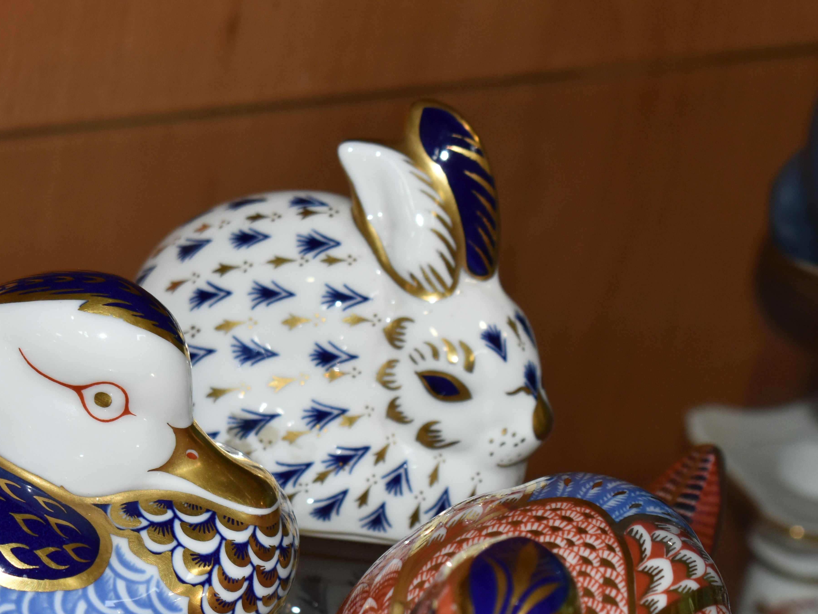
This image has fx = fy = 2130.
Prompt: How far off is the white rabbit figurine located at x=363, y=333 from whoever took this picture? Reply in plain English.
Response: Approximately 352 millimetres.

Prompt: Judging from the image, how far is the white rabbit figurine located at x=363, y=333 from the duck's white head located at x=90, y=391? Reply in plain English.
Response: roughly 57 millimetres

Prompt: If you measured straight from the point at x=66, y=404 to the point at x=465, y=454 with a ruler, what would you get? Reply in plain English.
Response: Estimated: 78 millimetres.

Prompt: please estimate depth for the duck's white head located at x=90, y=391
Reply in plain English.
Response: Looks like 317 millimetres.

